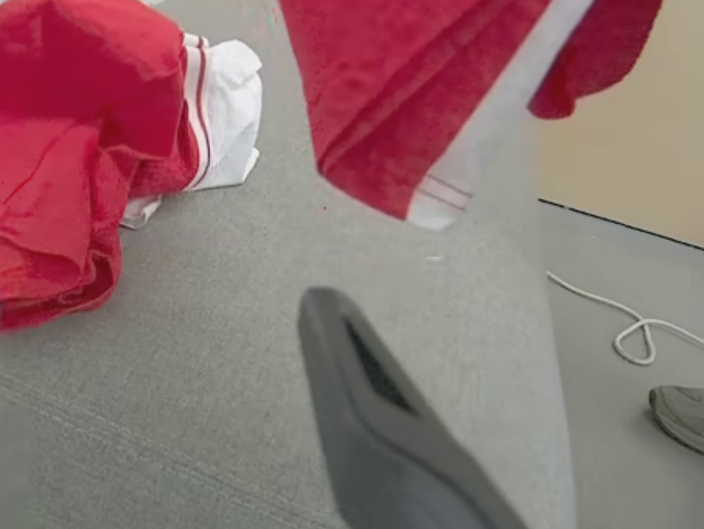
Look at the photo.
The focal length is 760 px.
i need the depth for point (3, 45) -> 38 cm
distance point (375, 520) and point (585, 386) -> 115 cm
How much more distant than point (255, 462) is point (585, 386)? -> 82 cm
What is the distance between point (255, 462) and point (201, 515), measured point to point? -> 4 cm
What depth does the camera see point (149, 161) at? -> 42 cm
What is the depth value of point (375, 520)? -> 8 cm
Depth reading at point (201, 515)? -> 34 cm
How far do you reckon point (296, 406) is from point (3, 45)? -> 25 cm
